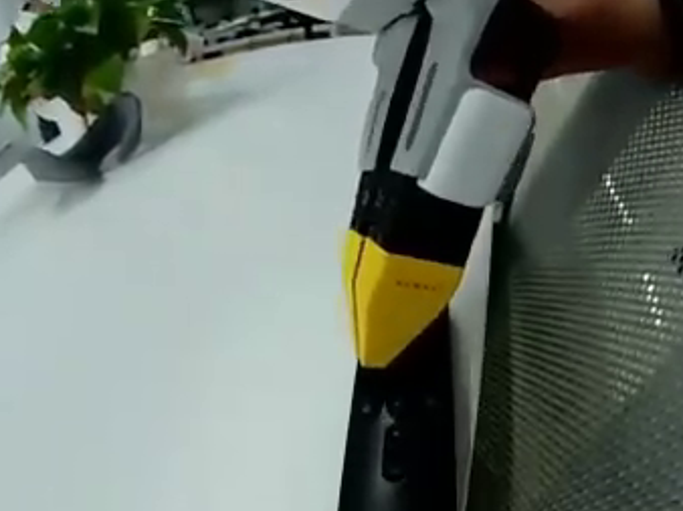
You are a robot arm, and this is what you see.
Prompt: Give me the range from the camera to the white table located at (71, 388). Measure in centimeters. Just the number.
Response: 19.2

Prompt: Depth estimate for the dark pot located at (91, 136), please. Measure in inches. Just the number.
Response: 20.2

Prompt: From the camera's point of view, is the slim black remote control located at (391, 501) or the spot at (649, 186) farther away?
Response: spot at (649, 186)

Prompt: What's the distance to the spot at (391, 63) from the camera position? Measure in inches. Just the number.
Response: 5.6

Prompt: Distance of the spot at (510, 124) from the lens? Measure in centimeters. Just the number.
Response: 9.7

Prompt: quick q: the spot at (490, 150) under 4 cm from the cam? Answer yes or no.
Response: No

